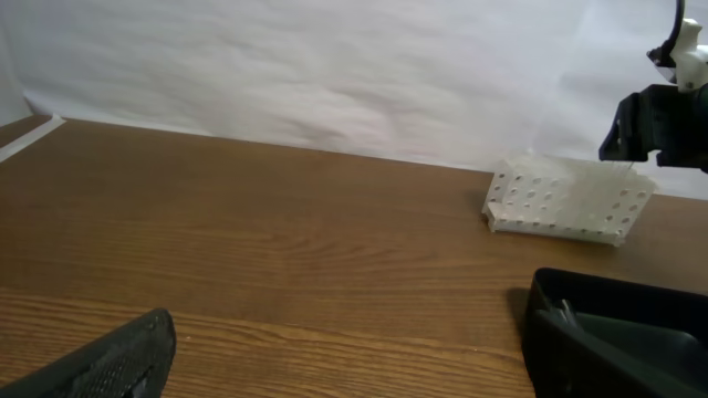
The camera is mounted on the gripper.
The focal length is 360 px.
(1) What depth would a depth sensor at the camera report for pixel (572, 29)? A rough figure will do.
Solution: about 21 inches
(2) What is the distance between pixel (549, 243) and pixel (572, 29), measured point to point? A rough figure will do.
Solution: about 13 inches
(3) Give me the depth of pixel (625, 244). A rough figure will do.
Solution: about 19 inches
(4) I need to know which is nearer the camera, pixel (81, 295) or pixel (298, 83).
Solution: pixel (81, 295)
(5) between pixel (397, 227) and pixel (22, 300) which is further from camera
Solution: pixel (397, 227)
